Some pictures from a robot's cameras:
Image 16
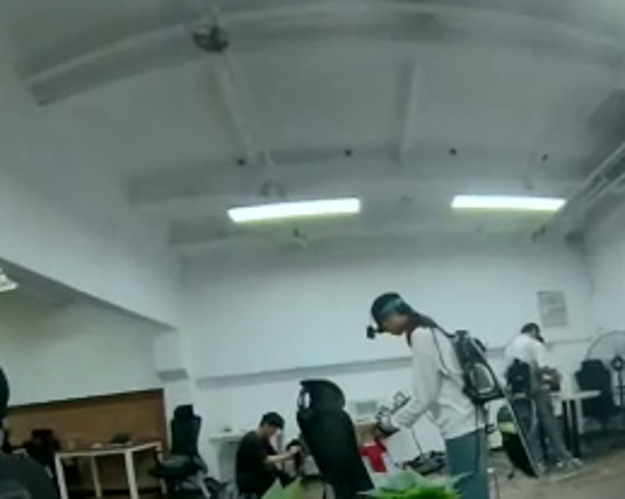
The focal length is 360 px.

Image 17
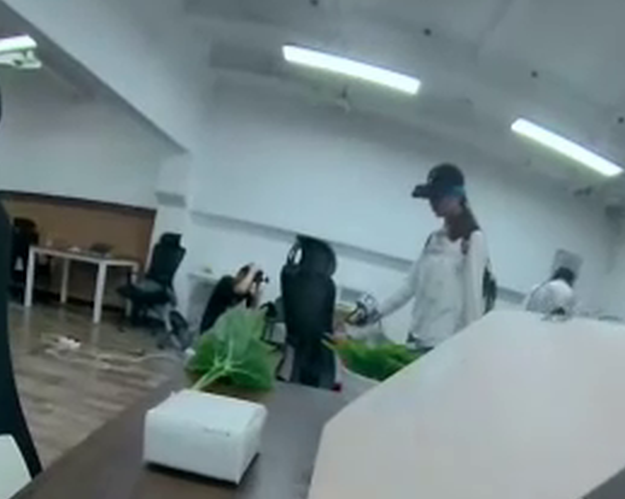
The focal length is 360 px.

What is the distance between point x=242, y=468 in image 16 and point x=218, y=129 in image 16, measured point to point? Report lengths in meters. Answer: 3.15 m
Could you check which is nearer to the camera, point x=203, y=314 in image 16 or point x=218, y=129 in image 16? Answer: point x=218, y=129 in image 16
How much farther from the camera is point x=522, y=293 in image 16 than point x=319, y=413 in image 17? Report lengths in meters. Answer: 3.89 m
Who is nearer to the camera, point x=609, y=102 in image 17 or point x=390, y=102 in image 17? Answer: point x=609, y=102 in image 17
